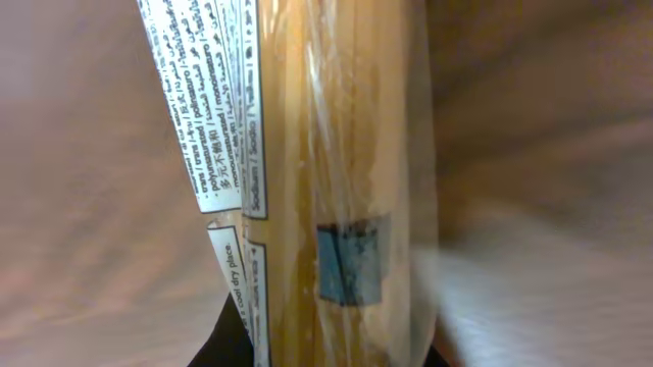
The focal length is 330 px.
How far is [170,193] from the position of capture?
0.453 feet

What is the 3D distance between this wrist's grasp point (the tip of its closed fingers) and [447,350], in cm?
5.1

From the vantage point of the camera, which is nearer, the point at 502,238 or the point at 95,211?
the point at 502,238

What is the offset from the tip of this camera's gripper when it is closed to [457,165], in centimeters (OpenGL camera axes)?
(4.1, 4.0, -0.7)

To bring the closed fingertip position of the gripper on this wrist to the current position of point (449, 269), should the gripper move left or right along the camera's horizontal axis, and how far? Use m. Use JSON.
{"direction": "right", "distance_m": 0.041}

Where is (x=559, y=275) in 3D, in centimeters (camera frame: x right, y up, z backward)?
(7.0, -2.8, -9.7)

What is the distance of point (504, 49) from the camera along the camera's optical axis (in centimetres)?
9.3

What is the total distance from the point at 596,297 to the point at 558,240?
0.77 inches

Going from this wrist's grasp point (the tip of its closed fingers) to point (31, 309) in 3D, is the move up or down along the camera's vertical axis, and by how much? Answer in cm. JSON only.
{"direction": "down", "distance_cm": 3.6}

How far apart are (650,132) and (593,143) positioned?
1.2 cm

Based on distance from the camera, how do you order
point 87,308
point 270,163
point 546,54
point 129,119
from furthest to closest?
point 87,308 > point 129,119 > point 546,54 > point 270,163

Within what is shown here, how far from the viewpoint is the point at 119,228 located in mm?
151

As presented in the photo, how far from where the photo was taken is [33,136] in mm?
160

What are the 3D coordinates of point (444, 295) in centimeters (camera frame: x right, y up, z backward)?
(4.0, -3.7, -10.9)

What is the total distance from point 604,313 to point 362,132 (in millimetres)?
92

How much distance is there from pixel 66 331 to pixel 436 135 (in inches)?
8.21

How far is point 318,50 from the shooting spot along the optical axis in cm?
6.7

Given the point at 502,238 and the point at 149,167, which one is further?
the point at 149,167

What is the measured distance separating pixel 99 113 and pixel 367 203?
13.5cm

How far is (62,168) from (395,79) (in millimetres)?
164

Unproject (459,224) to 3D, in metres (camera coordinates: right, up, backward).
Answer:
(0.043, -0.013, -0.104)

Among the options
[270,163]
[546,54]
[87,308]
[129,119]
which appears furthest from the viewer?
[87,308]

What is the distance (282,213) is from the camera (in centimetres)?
7.0

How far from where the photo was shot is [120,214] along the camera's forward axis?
149mm

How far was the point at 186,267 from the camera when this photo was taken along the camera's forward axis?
14.2 cm

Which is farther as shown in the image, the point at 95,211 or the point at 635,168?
the point at 95,211

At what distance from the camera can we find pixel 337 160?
68 millimetres
